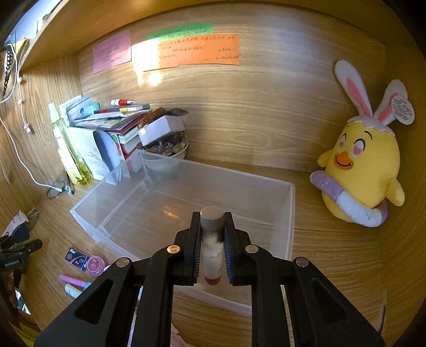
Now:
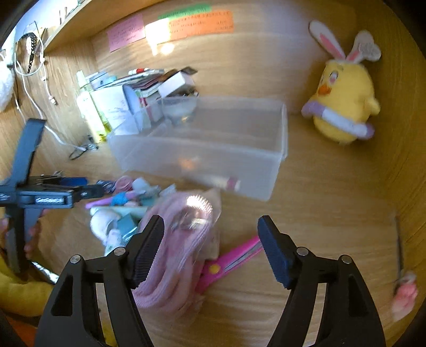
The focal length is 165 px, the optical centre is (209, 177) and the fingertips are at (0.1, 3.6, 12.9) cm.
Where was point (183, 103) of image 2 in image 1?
[166, 160]
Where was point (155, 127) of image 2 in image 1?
[133, 184]
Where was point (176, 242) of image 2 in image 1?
out of view
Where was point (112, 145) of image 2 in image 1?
[78, 216]
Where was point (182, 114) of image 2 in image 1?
[166, 169]
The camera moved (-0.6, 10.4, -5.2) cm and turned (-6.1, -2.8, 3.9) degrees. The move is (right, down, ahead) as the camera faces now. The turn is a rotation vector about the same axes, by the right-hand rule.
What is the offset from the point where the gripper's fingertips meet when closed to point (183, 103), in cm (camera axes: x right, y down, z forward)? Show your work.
Same point in image 1: (166, 160)
Lens distortion: too large to triangulate
Estimated depth ≈ 30.4 cm
Right of the camera ≈ -5.2 cm
Down from the camera ≈ -14.6 cm
From the fingertips = (right, down, depth) − fingertips = (-5.2, -14.6, 30.4) − (0.1, 3.6, 12.9) = (-5.3, -18.2, 17.5) cm
Between the fingers? no
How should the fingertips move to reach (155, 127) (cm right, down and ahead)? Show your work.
Same point in image 1: (133, 184)
Lens distortion: too large to triangulate
Estimated depth ≈ 32.3 cm
Right of the camera ≈ -11.5 cm
Down from the camera ≈ -10.5 cm
From the fingertips = (right, down, depth) − fingertips = (-11.5, -10.5, 32.3) − (0.1, 3.6, 12.9) = (-11.6, -14.1, 19.4) cm
Between the fingers? no
